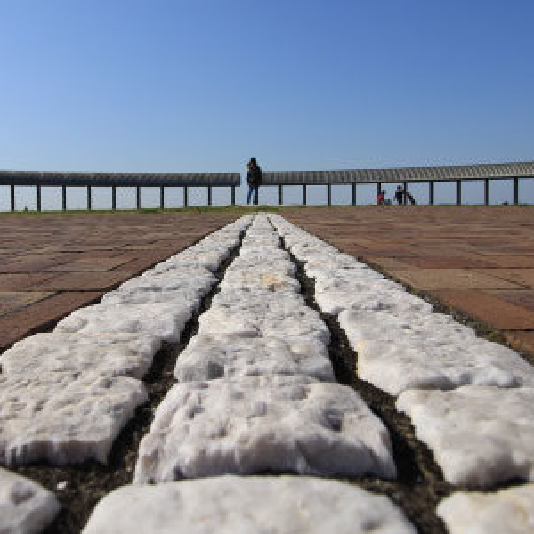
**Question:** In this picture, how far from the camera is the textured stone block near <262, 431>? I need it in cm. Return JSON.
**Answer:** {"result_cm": 26.8}

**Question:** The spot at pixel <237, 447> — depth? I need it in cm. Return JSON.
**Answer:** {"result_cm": 26.1}

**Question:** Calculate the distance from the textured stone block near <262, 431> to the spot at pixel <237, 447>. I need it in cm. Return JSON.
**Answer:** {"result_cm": 1.3}

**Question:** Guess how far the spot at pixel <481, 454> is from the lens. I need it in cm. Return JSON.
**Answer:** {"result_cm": 25.1}

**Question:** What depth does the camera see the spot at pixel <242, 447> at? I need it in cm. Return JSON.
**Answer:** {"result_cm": 26.1}

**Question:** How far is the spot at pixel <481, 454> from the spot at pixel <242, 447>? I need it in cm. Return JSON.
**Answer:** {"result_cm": 8.4}

